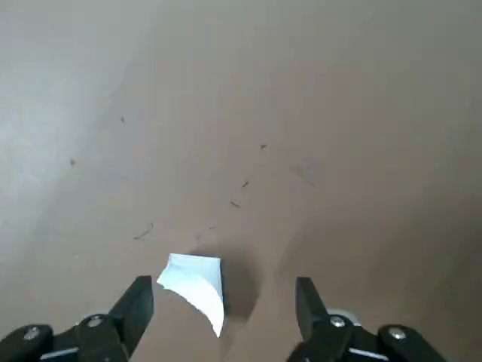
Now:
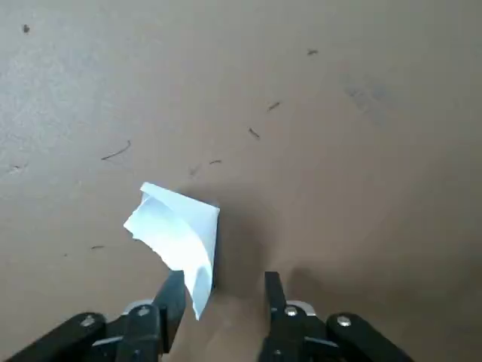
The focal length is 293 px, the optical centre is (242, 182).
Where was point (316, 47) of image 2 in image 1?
[266, 142]
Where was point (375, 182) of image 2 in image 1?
[320, 223]
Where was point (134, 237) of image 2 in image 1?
[165, 288]
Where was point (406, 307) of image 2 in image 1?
[357, 302]
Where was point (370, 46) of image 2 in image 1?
[301, 136]
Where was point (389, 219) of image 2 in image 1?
[334, 245]
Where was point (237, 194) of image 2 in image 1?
[230, 247]
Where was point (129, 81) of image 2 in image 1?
[145, 184]
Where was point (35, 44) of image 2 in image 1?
[78, 170]
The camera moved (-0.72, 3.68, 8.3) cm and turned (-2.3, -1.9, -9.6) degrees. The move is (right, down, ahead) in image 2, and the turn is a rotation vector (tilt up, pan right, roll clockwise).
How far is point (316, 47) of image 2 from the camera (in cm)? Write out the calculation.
Match in image 1: (266, 142)
Lens distortion: small
Corrected for the turn = (266, 142) rotated by (2.3, 1.9, 9.6) degrees = (283, 135)
Parallax in y = 135 - 47 = 88 px
Pixels from centre = 135 - 182 = -47 px
Depth = (focal length × move down - pixels from centre × move ahead) / parallax = (293 × 3.68 - (-47) × 8.3) / 88 = (1078.24 - (-390.1)) / 88 = 1468.34 / 88 = 16.7 cm
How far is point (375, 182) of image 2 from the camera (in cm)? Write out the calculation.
Match in image 1: (320, 223)
Lens distortion: small
Corrected for the turn = (320, 223) rotated by (2.3, 1.9, 9.6) degrees = (323, 225)
Parallax in x = 323 - 375 = -52 px
Pixels from centre = 323 - 242 = 81 px
Depth = (focal length × move right - pixels from centre × move ahead) / parallax = (293 × (-0.72) - 81 × 8.3) / (-52) = (-210.96 - 672.3) / (-52) = -883.26 / (-52) = 17.0 cm
